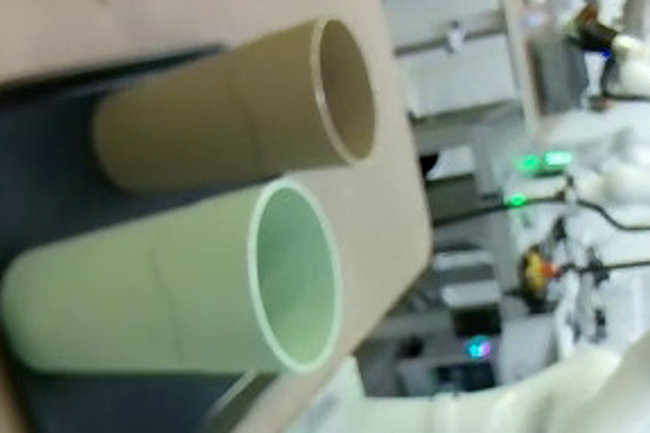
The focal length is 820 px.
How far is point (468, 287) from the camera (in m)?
2.639
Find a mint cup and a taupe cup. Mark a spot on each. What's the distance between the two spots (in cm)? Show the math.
Mint cup: pixel (222, 285), depth ≈ 32.9 cm
Taupe cup: pixel (278, 104), depth ≈ 41.4 cm
Offset in the image plane ≈ 9.7 cm
Depth offset = 41.4 - 32.9 = 8.5 cm
Distance = sqrt(offset in the image plane^2 + depth offset^2) = sqrt(9.7^2 + 8.5^2) = 12.9 cm
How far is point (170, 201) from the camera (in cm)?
54.6
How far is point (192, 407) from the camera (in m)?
0.553
